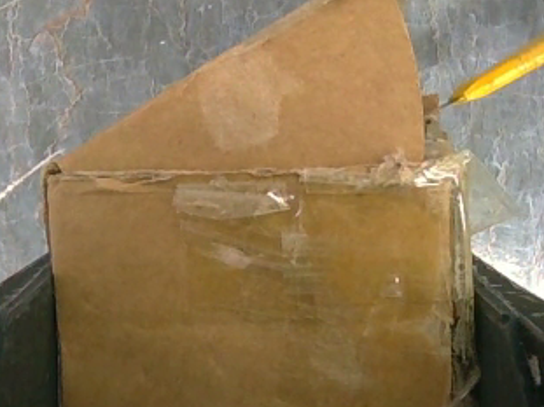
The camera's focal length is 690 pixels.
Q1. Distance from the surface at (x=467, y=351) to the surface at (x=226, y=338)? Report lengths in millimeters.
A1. Just about 39 millimeters.

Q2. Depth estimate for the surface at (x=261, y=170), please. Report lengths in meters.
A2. It's about 0.109 meters away.

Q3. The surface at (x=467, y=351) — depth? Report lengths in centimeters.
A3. That's 11.0 centimeters.

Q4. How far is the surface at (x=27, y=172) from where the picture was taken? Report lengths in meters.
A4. I'd say 0.352 meters.

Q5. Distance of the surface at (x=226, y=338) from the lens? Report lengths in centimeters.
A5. I'd say 11.3 centimeters.

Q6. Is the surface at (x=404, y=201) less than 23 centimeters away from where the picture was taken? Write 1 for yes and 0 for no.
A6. 1

